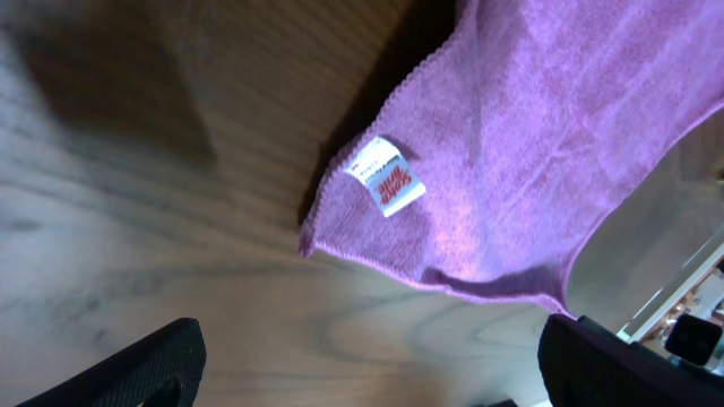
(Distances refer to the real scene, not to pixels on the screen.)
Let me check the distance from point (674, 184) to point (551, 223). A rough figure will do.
238 mm
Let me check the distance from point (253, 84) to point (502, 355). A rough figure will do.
432 mm
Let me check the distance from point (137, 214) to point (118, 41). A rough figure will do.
52 mm
